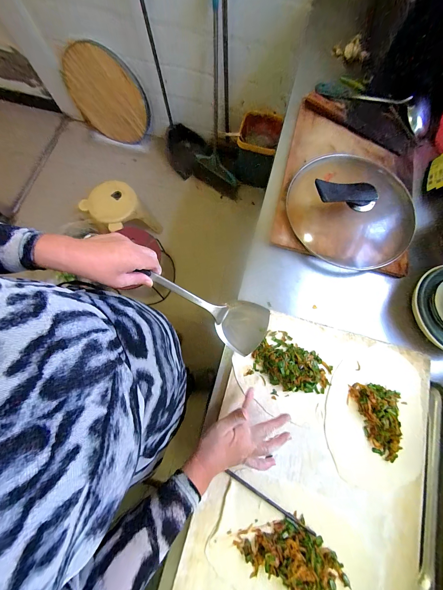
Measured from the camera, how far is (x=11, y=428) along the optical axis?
6.29 inches

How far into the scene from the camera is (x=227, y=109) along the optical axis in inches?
46.24

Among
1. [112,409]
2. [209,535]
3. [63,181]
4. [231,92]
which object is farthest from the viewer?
[63,181]

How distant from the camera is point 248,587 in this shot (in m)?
0.384

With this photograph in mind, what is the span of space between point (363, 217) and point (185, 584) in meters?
0.838

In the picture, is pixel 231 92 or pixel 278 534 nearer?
pixel 278 534

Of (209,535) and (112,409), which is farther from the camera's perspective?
(209,535)

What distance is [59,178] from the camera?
53.98 inches

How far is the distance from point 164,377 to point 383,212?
2.092 feet

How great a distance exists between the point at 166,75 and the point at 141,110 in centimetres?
29.4

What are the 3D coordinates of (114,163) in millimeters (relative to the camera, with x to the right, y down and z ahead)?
(-642, -789, 1371)

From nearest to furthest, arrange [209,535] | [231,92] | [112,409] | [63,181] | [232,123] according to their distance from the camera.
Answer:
[112,409]
[209,535]
[231,92]
[232,123]
[63,181]

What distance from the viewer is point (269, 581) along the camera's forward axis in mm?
381

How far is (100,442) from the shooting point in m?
0.208

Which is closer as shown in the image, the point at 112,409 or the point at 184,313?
the point at 112,409

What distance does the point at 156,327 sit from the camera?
40.1 cm

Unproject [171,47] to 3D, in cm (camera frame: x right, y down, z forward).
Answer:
(-21.3, -105.5, 97.1)

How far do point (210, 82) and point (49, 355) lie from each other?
141.2 cm

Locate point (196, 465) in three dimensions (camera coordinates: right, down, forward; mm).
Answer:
(-38, 262, 349)

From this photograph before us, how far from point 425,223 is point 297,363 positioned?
0.487 metres

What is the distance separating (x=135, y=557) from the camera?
10.92 inches

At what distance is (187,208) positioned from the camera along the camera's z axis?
1493 millimetres

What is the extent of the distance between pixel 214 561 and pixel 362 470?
0.308 m
